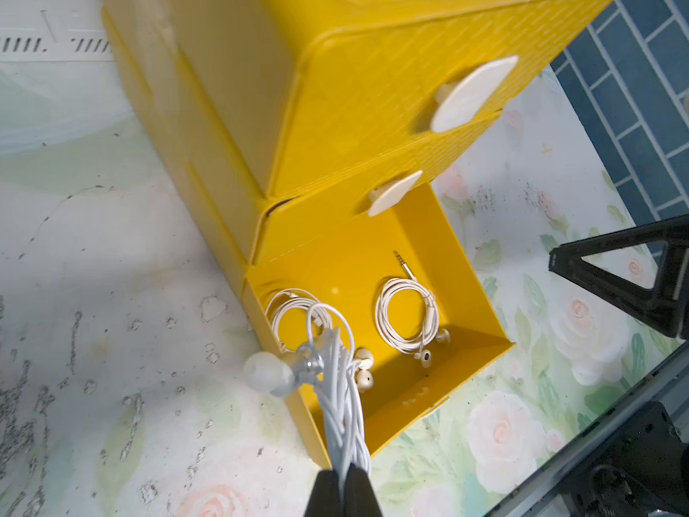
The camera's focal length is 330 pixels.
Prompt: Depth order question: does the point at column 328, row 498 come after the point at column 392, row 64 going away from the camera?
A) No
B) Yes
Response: A) No

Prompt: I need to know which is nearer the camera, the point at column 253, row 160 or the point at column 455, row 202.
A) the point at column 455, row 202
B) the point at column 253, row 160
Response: B) the point at column 253, row 160

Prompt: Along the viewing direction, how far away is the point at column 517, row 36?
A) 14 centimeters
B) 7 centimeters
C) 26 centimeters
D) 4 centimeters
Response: A) 14 centimeters

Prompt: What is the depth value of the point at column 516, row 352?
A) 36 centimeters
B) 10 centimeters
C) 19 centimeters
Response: A) 36 centimeters

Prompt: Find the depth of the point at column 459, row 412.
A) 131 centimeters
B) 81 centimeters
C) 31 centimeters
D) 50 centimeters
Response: C) 31 centimeters

